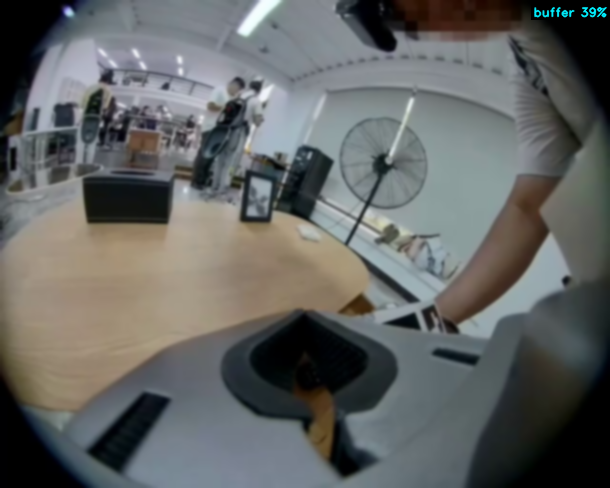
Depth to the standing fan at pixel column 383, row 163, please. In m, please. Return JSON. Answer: {"result_m": 1.04}
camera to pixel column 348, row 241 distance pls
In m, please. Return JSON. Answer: {"result_m": 1.40}
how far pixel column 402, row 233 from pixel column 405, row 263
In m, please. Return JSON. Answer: {"result_m": 0.35}
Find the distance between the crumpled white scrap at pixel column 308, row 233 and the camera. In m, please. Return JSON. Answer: {"result_m": 0.49}
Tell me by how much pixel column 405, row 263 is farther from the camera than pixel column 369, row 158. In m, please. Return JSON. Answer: {"result_m": 0.23}
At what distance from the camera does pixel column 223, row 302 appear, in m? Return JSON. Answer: {"result_m": 0.18}
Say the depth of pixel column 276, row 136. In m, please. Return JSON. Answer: {"result_m": 3.00}
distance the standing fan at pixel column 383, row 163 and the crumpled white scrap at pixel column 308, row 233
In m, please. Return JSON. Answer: {"result_m": 1.05}
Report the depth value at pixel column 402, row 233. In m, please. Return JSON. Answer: {"result_m": 1.45}
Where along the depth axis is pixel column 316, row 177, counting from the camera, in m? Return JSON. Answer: {"result_m": 1.91}
